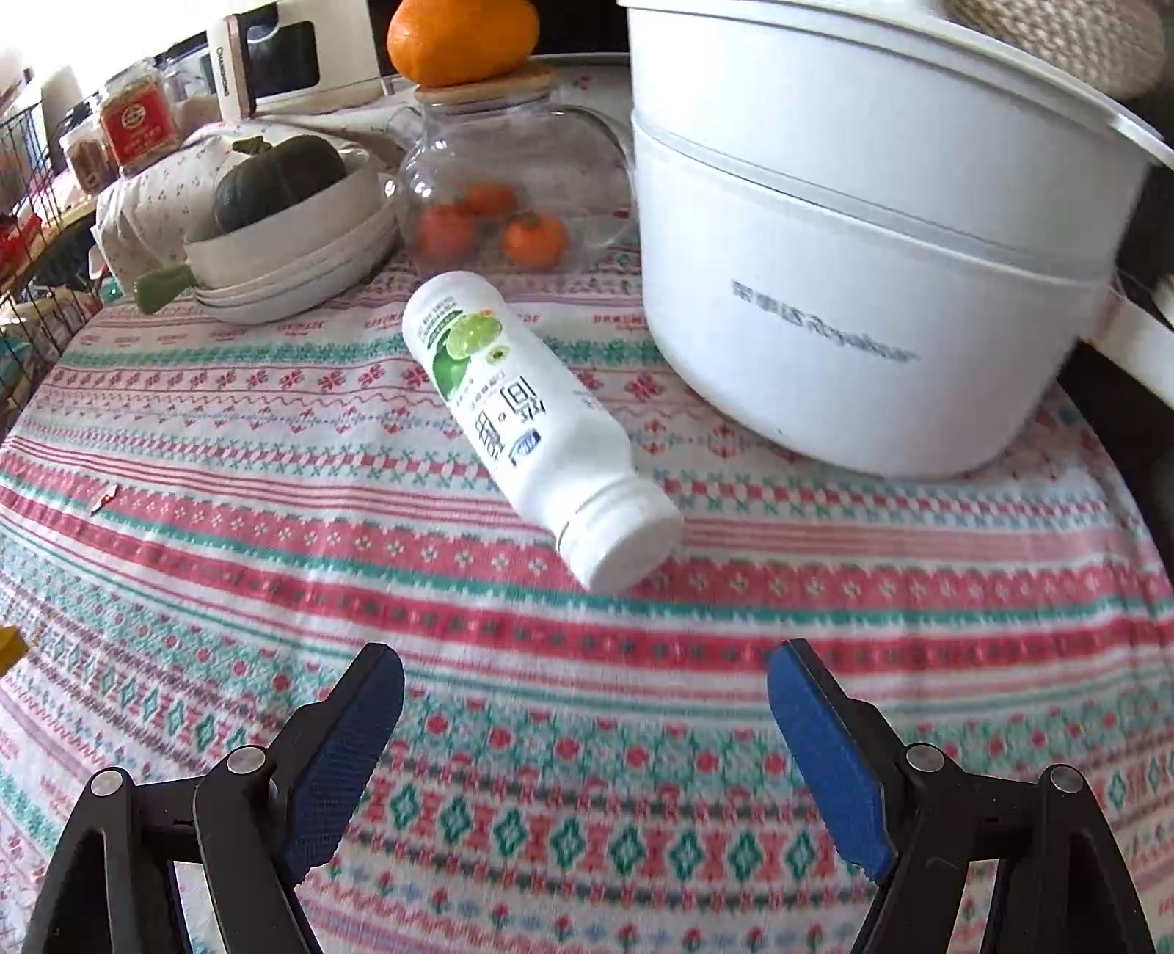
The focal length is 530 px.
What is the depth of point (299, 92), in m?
0.349
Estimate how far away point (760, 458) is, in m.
0.208
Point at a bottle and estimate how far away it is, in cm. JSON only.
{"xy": [529, 424], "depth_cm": 17.2}
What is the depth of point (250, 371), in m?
0.276
